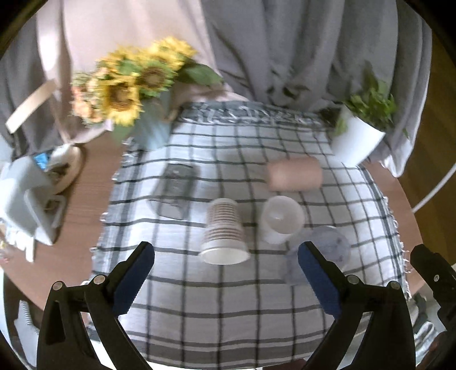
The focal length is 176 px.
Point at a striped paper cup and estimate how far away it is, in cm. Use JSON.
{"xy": [224, 231], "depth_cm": 24.7}
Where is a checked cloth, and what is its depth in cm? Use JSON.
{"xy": [228, 308], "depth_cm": 23.7}
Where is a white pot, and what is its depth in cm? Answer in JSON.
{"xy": [358, 133], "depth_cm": 32.9}
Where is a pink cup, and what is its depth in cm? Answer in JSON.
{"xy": [294, 174], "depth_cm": 32.3}
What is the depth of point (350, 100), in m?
0.295
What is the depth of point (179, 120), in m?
0.493
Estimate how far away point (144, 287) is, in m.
0.247
